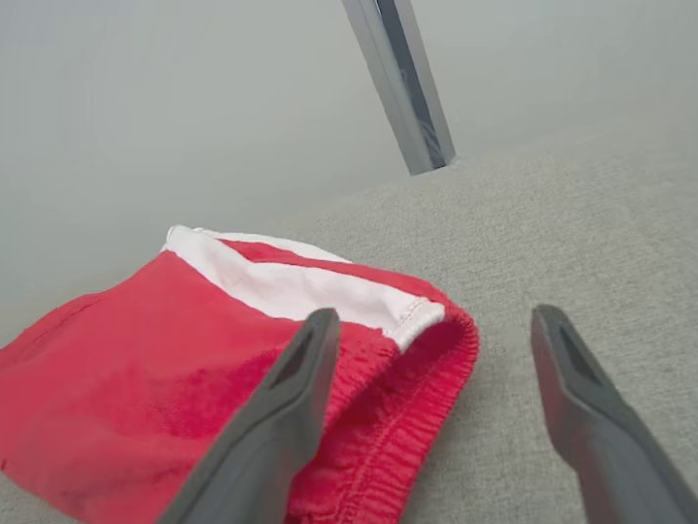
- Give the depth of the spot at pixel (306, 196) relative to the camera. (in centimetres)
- 71.3 cm.
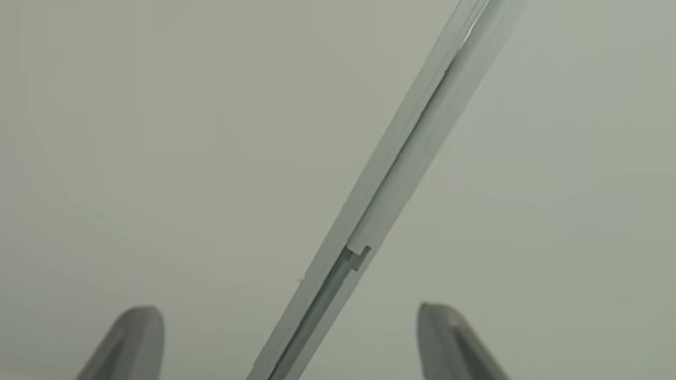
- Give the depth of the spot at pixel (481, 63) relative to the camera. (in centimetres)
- 76.8 cm.
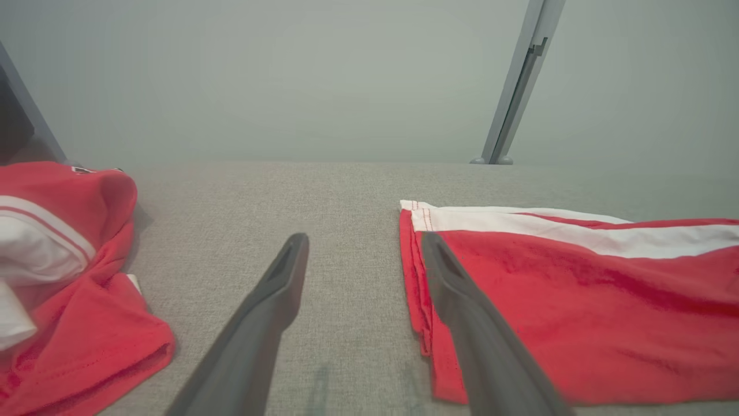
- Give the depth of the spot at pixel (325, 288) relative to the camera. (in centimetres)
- 20.9 cm.
